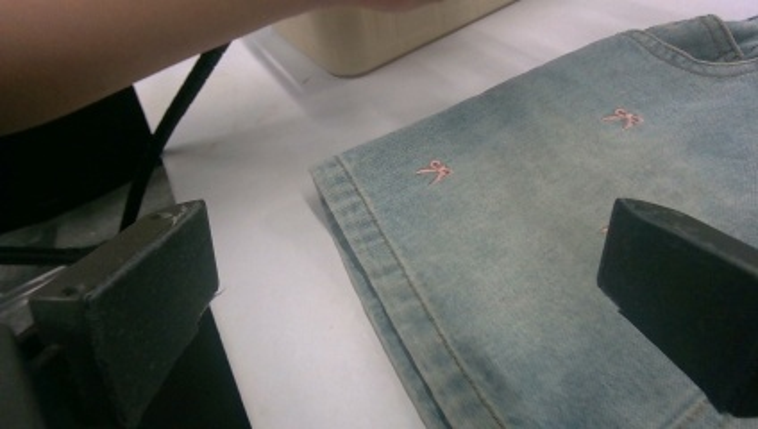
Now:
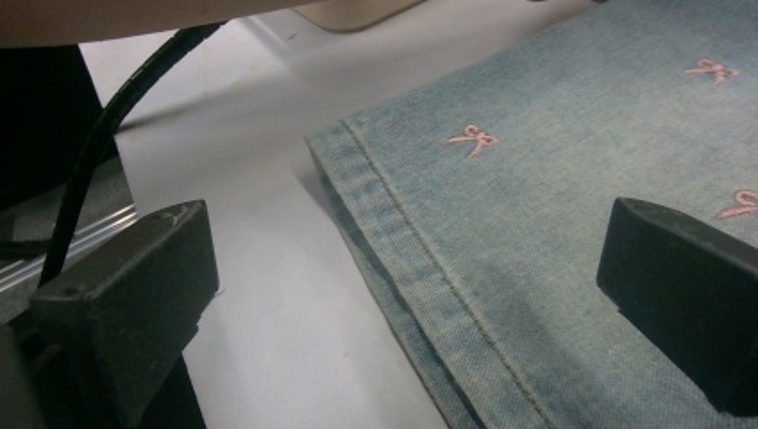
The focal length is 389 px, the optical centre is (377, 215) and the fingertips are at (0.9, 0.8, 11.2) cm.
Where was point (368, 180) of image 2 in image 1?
[353, 202]
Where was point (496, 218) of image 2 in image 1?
[444, 231]
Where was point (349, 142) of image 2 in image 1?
[340, 173]
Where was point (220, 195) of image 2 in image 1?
[243, 209]
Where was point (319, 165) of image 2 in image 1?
[318, 190]
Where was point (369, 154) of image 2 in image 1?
[355, 182]
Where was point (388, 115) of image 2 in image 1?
[372, 152]
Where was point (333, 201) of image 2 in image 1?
[328, 217]
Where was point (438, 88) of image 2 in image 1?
[411, 131]
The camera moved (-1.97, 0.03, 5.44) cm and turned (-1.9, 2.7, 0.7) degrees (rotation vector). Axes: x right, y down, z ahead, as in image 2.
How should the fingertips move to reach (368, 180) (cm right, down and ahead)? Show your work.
Same point in image 1: (353, 202)
Lens distortion: small
Corrected for the turn = (353, 202) rotated by (1.9, -2.7, -0.7) degrees = (334, 189)
Parallax in x = 334 - 368 = -34 px
Pixels from centre = 334 - 377 = -43 px
Depth = (focal length * move right - pixels from centre * move ahead) / parallax = (389 * (-1.97) - (-43) * 5.44) / (-34) = (-766.33 - (-233.92)) / (-34) = -532.41 / (-34) = 15.7 cm
Right of the camera = (x - centre x) * depth / focal length = (368 - 377) * 15.7 / 389 = -0.4 cm
Down from the camera = (y - centre y) * depth / focal length = (180 - 215) * 15.7 / 389 = -1.4 cm
Offset = (right, down, depth) - fingertips = (-0.4, -1.4, 15.7) - (0.9, 0.8, 11.2) = (-1.3, -2.2, 4.5) cm
If I closed now, would that point be between the fingertips? no
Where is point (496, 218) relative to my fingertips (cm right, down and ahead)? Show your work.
Same point in image 1: (444, 231)
Lens distortion: small
Corrected for the turn = (444, 231) rotated by (1.9, -2.7, -0.7) degrees = (425, 217)
Parallax in x = 425 - 496 = -71 px
Pixels from centre = 425 - 377 = 48 px
Depth = (focal length * move right - pixels from centre * move ahead) / parallax = (389 * (-1.97) - 48 * 5.44) / (-71) = (-766.33 - 261.12) / (-71) = -1027.45 / (-71) = 14.5 cm
Right of the camera = (x - centre x) * depth / focal length = (496 - 377) * 14.5 / 389 = 4.4 cm
Down from the camera = (y - centre y) * depth / focal length = (218 - 215) * 14.5 / 389 = 0.1 cm
Offset = (right, down, depth) - fingertips = (4.4, 0.1, 14.5) - (0.9, 0.8, 11.2) = (3.5, -0.7, 3.3) cm
If I closed now, would that point be between the fingertips? no
